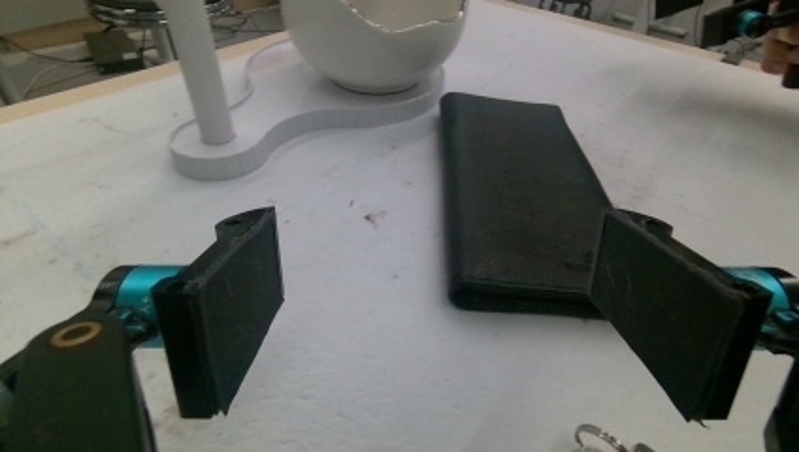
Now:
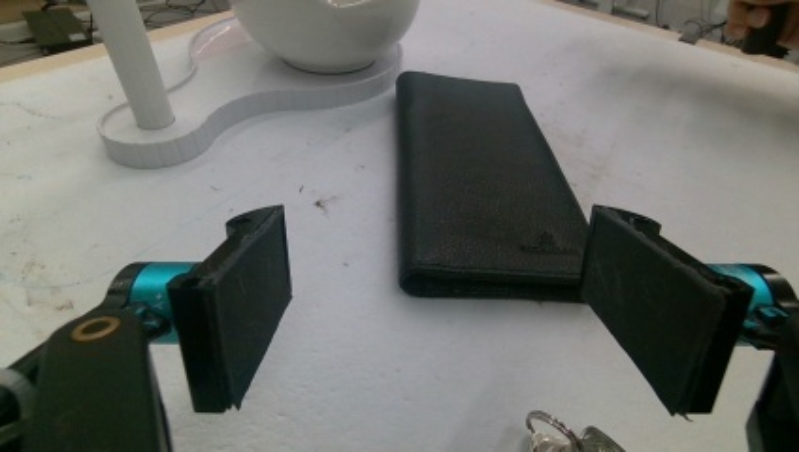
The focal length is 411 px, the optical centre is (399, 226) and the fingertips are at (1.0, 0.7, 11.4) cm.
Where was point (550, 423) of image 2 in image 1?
[600, 437]
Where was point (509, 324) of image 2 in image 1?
[555, 340]
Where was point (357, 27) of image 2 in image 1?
[403, 50]
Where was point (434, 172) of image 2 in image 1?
[479, 190]
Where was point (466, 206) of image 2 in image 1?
[511, 223]
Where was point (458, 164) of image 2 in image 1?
[503, 183]
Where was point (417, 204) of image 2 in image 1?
[464, 220]
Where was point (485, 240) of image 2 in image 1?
[531, 256]
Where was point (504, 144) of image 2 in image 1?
[546, 163]
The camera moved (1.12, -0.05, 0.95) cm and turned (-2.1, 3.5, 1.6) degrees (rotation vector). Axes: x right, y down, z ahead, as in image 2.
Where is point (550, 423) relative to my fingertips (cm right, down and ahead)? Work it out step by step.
Match in image 1: (600, 437)
Lens distortion: small
With the camera's turn undone = (600, 437) rotated by (2.1, -3.5, -1.6) degrees = (572, 408)
Disparity in x = 572 − 550 = 22 px
Pixels from centre = 572 − 399 = 173 px
Depth = (focal length × move right − pixels from centre × move ahead) ÷ disparity = (411 × 1.12 − 173 × 0.95) ÷ 22 = (460.32 − 164.35) ÷ 22 = 295.97 ÷ 22 = 13.5 cm
Right of the camera = (x − centre x) × depth ÷ focal length = (550 − 399) × 13.5 ÷ 411 = 5.0 cm
Down from the camera = (y − centre y) × depth ÷ focal length = (423 − 226) × 13.5 ÷ 411 = 6.5 cm
Offset = (right, down, depth) − fingertips = (5.0, 6.5, 13.5) − (1.0, 0.7, 11.4) = (4.0, 5.8, 2.1) cm
Between the fingers? no
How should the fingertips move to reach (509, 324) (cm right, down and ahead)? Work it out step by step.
Match in image 1: (555, 340)
Lens distortion: small
With the camera's turn undone = (555, 340) rotated by (2.1, -3.5, -1.6) degrees = (528, 318)
Disparity in x = 528 − 509 = 19 px
Pixels from centre = 528 − 399 = 129 px
Depth = (focal length × move right − pixels from centre × move ahead) ÷ disparity = (411 × 1.12 − 129 × 0.95) ÷ 19 = (460.32 − 122.55) ÷ 19 = 337.77 ÷ 19 = 17.8 cm
Right of the camera = (x − centre x) × depth ÷ focal length = (509 − 399) × 17.8 ÷ 411 = 4.8 cm
Down from the camera = (y − centre y) × depth ÷ focal length = (324 − 226) × 17.8 ÷ 411 = 4.2 cm
Offset = (right, down, depth) − fingertips = (4.8, 4.2, 17.8) − (1.0, 0.7, 11.4) = (3.8, 3.5, 6.4) cm
Between the fingers? no
